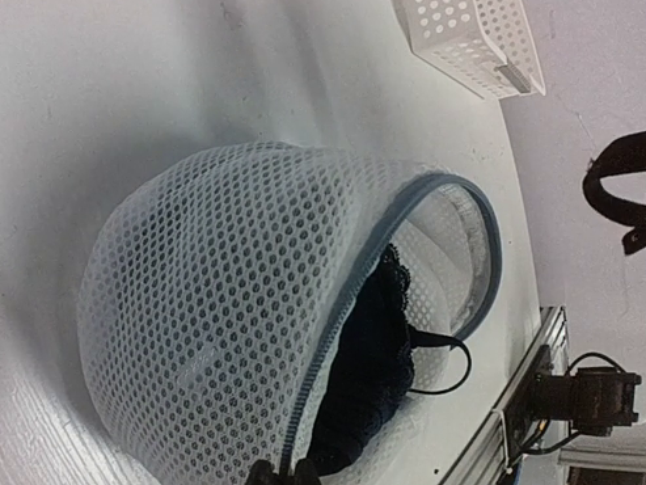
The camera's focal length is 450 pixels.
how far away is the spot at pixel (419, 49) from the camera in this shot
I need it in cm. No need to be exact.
Somewhere near 42cm.
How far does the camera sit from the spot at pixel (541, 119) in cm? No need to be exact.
Looks like 61cm.
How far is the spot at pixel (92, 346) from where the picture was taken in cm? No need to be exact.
Maybe 14cm.
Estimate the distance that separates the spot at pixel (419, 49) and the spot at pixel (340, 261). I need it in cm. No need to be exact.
roughly 38cm
